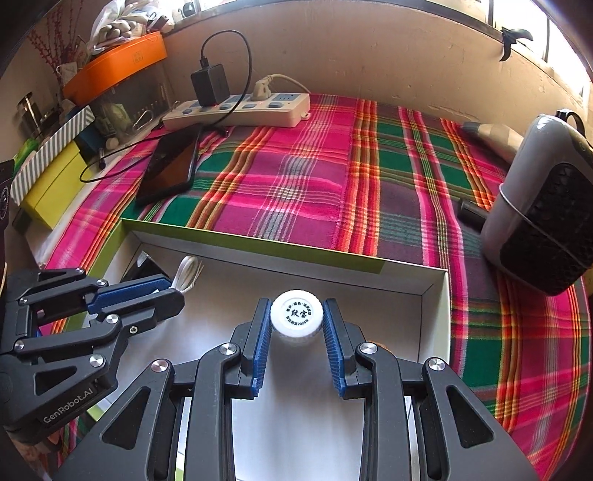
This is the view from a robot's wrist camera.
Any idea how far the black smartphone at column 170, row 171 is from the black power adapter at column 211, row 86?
Approximately 160 millimetres.
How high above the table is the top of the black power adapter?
Approximately 93 millimetres.
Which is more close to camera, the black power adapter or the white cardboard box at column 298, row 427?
The white cardboard box.
